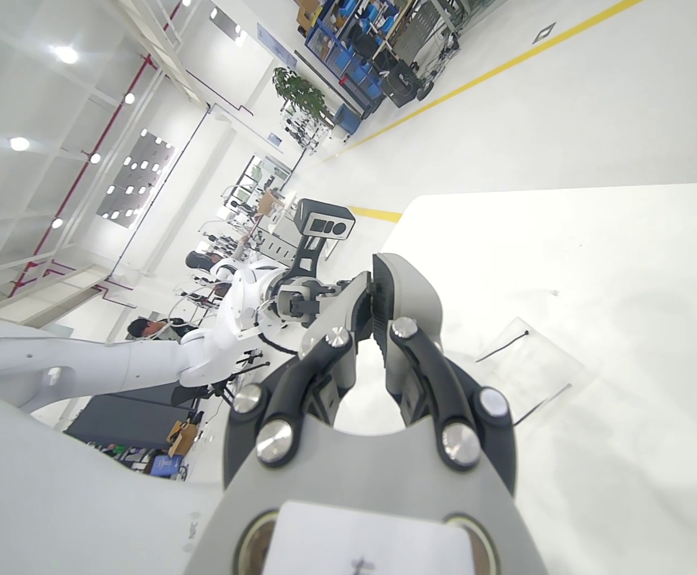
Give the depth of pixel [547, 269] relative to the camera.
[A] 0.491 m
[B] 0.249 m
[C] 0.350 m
[C]
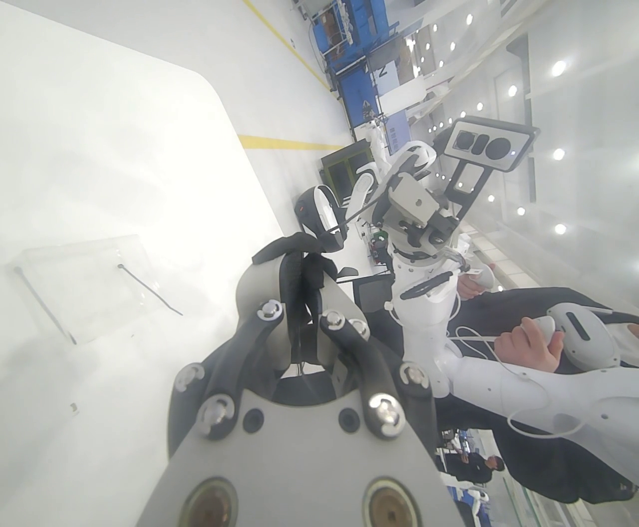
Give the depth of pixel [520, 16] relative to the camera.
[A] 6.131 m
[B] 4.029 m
[B]
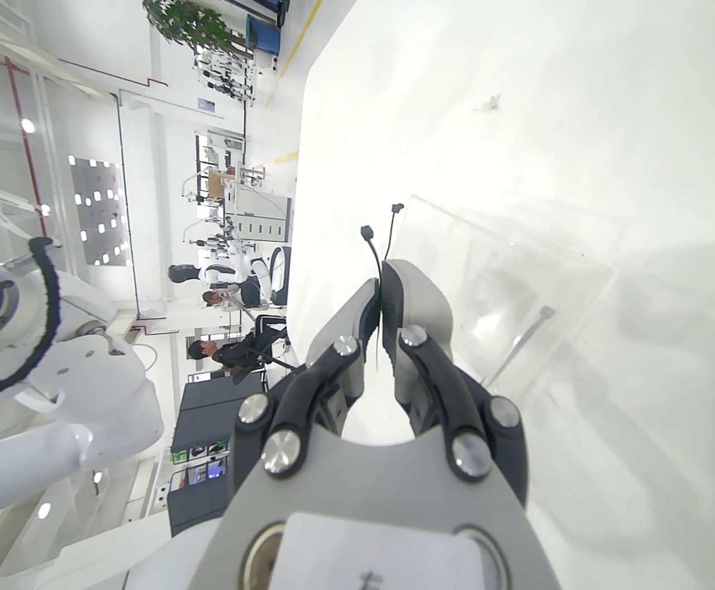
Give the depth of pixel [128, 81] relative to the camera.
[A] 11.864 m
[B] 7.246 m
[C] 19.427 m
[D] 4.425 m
[D]
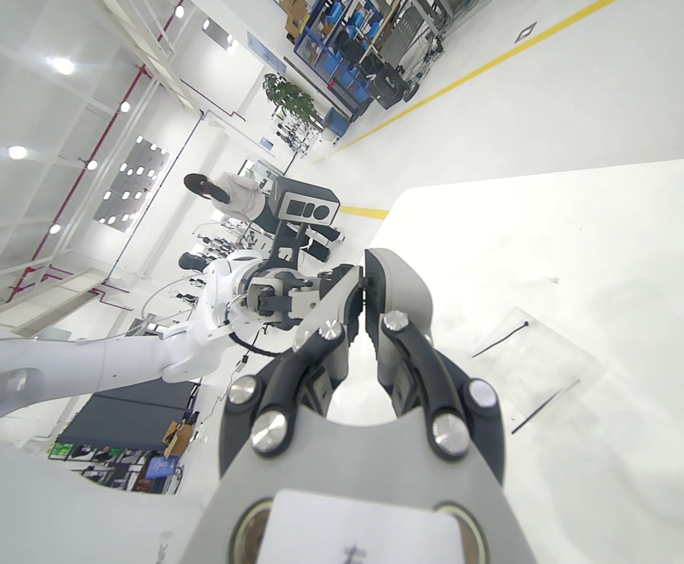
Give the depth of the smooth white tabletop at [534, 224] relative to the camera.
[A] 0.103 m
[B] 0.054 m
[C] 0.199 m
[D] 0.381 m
[D]
